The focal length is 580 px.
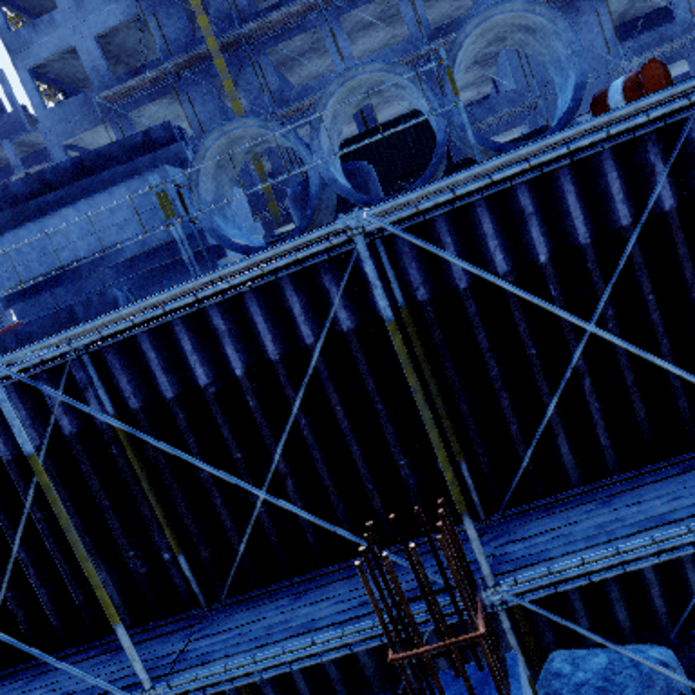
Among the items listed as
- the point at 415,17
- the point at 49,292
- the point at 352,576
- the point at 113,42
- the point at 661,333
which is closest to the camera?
the point at 661,333

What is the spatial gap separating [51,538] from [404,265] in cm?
615

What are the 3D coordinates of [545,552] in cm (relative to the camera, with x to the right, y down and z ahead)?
(215, 222, 596)

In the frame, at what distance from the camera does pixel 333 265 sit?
7157 millimetres

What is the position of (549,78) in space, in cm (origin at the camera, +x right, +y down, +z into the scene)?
(990, -1298, 2764)

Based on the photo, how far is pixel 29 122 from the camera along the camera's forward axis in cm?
6601

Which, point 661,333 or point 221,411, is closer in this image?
point 661,333

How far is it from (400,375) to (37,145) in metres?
66.3

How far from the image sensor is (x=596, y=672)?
19.2ft

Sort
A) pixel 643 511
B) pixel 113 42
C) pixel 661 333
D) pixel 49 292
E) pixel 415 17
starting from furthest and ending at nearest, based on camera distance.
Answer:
pixel 113 42 → pixel 415 17 → pixel 49 292 → pixel 661 333 → pixel 643 511

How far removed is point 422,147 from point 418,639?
2385 centimetres

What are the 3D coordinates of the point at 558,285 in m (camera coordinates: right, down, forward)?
(2.52, -0.73, 6.65)

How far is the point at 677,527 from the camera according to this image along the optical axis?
5.42 meters

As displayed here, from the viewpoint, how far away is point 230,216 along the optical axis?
28.6ft

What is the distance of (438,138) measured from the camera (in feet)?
23.6

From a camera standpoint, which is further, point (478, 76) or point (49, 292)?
point (478, 76)

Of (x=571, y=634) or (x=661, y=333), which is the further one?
(x=571, y=634)

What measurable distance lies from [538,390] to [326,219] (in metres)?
3.77

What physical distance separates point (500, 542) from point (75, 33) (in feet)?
113

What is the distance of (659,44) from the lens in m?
26.7

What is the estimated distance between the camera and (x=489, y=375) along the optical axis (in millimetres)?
6975

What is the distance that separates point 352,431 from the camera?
7.40 meters

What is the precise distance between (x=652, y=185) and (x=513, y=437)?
3.36m
